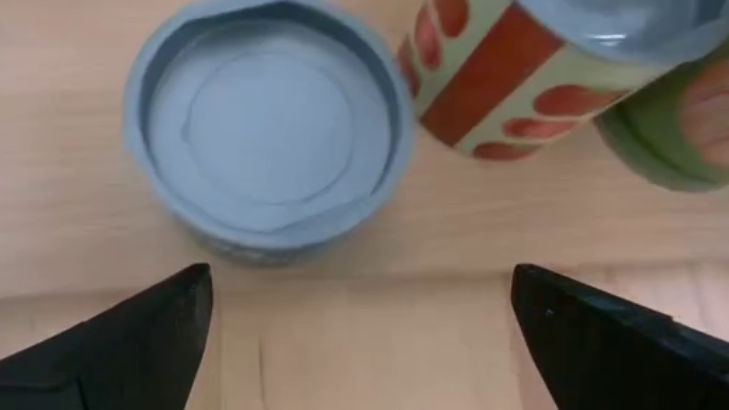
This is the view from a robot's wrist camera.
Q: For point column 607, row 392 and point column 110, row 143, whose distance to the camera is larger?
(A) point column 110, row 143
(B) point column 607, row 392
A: A
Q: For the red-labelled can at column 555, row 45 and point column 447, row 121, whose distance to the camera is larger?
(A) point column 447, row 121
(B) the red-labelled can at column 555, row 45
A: A
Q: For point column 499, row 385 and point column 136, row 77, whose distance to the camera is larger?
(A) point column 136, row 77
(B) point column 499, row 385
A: B
